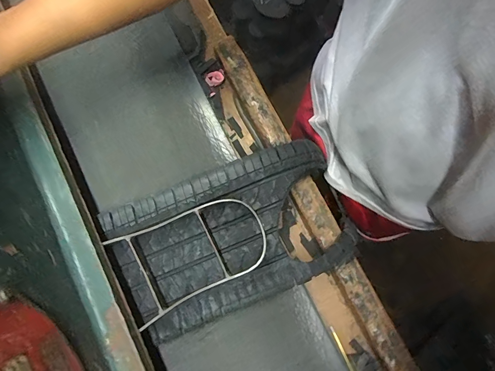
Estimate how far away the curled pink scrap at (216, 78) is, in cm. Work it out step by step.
Edge pixels: (205, 81), (224, 75)
Actual span ≈ 3.2 cm
Apparent span = √((224 − 205)² + (81 − 75)²) = 20 px
Focal length ≈ 330 px
Distance from the camera = focal length × actual span ÷ apparent span = 330 × 3.2 ÷ 20 = 52.8 cm
